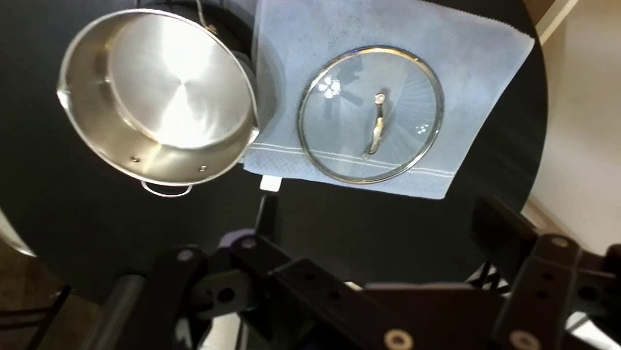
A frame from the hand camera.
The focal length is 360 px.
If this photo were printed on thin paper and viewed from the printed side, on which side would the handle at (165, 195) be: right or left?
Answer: left
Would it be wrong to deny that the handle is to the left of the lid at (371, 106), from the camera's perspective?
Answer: yes
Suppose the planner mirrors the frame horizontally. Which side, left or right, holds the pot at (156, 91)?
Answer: right
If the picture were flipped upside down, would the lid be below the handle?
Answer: yes
